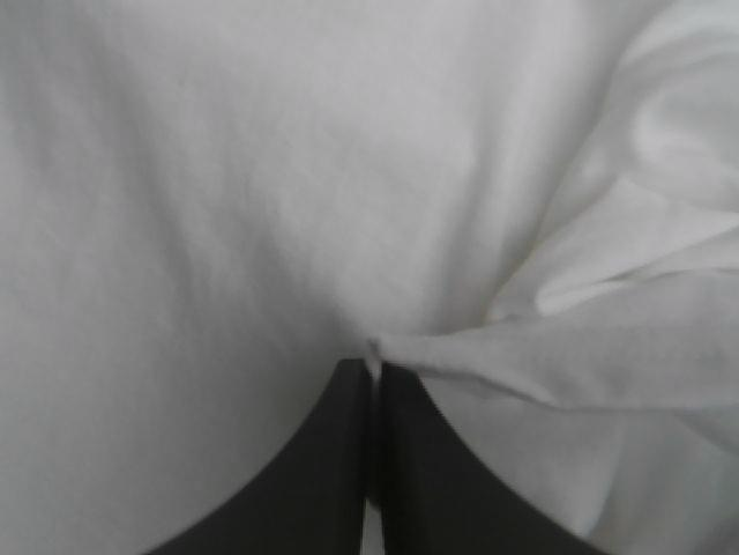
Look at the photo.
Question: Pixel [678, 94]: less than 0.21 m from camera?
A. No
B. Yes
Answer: B

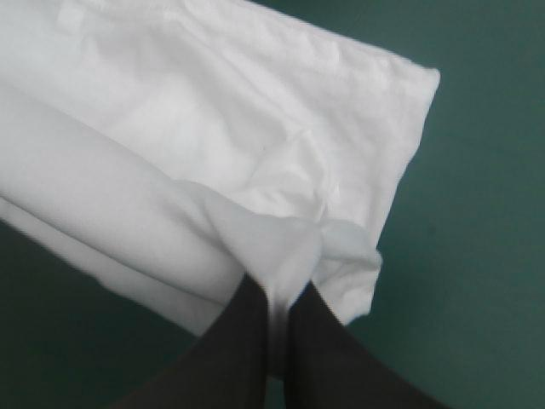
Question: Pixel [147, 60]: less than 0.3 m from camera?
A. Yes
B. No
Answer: A

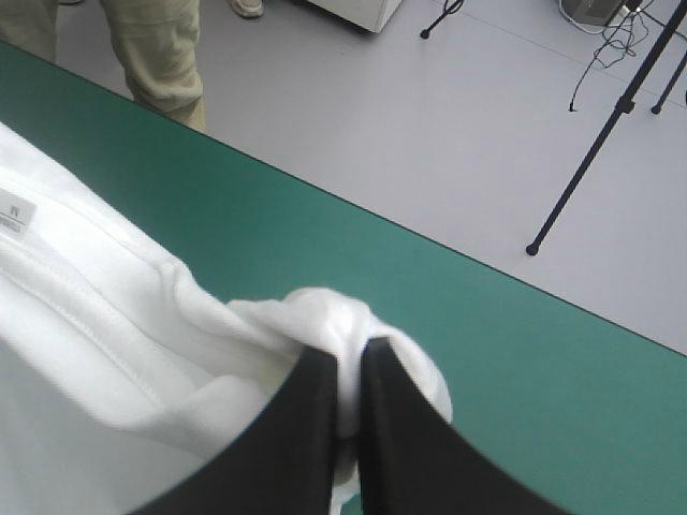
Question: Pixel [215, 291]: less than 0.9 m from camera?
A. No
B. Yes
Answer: B

